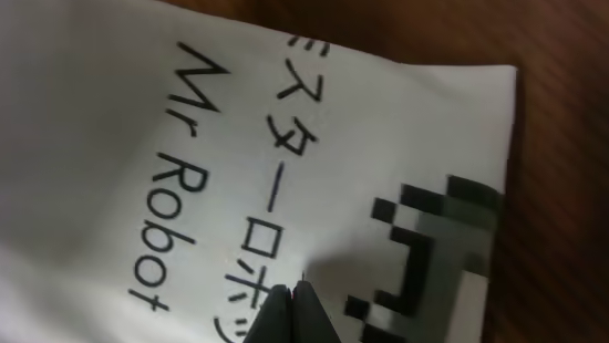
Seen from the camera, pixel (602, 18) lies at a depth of 134 millimeters.
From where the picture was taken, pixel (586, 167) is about 127 millimeters away.
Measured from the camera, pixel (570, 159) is 128 millimeters away.
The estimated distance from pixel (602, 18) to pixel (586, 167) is 55 millimeters.
